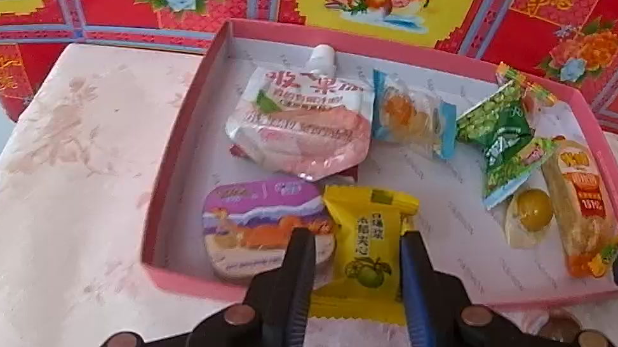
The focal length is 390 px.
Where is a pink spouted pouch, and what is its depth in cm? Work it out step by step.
Pixel: (298, 122)
Opposite edges: (236, 106), (369, 140)
Apparent span = sqrt((369 - 236)^2 + (140 - 106)^2) = 137 px
True span ≈ 6.9 cm
Distance = focal length * true span / apparent span = 390 * 6.9 / 137 = 19.6 cm
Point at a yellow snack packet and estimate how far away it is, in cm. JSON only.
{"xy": [367, 246], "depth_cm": 11.1}
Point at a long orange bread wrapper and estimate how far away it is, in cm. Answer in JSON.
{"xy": [578, 209], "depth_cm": 21.1}
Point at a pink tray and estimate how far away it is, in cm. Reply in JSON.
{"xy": [176, 164], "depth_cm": 17.3}
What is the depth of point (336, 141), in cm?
18.4
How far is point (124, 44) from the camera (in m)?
0.247
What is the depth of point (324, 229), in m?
0.173
